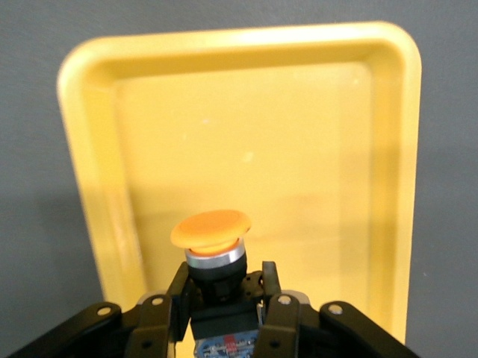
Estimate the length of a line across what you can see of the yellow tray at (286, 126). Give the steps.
Actual size: about 27.1 cm
Edge pixels: (73, 162), (414, 182)
Apparent size = sqrt((414 - 73)^2 + (182 - 162)^2) = 342 px
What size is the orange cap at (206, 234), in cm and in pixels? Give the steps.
Actual size: about 3.8 cm
Edge pixels: (174, 244), (249, 221)
Apparent size = sqrt((249 - 174)^2 + (244 - 221)^2) = 78 px
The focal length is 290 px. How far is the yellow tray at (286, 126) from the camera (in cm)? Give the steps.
Distance = focal length * actual size / apparent size = 290 * 27.1 / 342 = 23.0 cm
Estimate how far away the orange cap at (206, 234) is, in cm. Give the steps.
Distance = focal length * actual size / apparent size = 290 * 3.8 / 78 = 14.1 cm
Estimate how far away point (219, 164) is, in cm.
24.9
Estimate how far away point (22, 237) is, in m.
0.250
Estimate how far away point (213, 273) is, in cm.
12.9
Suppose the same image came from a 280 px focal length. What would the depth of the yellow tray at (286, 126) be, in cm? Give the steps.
Distance = focal length * actual size / apparent size = 280 * 27.1 / 342 = 22.2 cm
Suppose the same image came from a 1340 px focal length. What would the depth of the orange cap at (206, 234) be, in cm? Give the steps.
Distance = focal length * actual size / apparent size = 1340 * 3.8 / 78 = 65.3 cm
